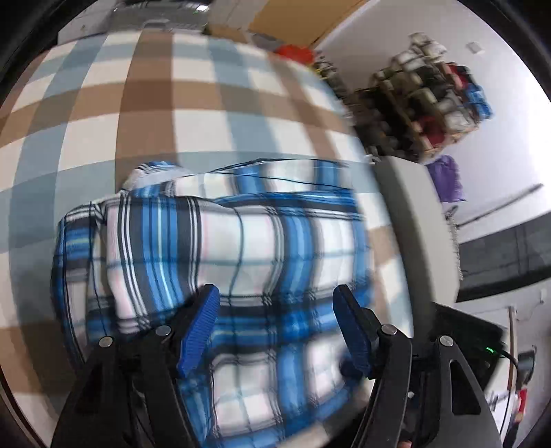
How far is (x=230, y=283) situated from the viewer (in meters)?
0.122

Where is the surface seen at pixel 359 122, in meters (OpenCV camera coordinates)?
(0.543, -0.757, 1.201)

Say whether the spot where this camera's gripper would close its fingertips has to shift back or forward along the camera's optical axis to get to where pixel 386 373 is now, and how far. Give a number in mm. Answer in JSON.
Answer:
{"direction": "back", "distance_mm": 79}

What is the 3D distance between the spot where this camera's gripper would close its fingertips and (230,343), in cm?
4.6

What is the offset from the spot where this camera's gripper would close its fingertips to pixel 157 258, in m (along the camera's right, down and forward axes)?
(-0.059, -0.023, -0.038)

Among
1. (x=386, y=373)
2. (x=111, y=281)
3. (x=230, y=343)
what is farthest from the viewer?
(x=230, y=343)

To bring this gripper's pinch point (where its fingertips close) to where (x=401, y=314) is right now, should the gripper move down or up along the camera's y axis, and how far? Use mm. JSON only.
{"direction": "down", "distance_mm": 84}

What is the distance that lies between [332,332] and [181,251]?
0.456ft

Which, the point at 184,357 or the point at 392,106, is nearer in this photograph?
the point at 184,357

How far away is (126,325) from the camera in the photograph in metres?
0.078

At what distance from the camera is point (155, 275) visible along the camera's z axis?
0.296 ft

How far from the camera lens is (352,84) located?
132.2 centimetres

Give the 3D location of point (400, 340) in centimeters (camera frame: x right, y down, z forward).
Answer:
(4.8, 4.1, 6.6)

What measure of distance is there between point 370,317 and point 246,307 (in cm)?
7.7

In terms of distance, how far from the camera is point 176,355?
6.3 cm

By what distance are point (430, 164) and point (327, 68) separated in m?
1.058

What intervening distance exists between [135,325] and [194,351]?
3.6 centimetres

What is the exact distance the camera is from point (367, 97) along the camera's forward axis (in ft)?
3.612

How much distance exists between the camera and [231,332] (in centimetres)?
12.3

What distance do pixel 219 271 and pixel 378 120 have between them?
1378mm

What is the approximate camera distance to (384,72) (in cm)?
91.3

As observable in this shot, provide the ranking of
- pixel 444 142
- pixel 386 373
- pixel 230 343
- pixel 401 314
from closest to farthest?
pixel 386 373
pixel 230 343
pixel 401 314
pixel 444 142

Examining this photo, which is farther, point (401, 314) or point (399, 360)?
point (401, 314)

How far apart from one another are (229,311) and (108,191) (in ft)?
0.385

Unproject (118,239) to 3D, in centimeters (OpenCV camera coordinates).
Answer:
(-7.8, 0.2, 8.2)

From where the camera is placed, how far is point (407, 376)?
48 mm
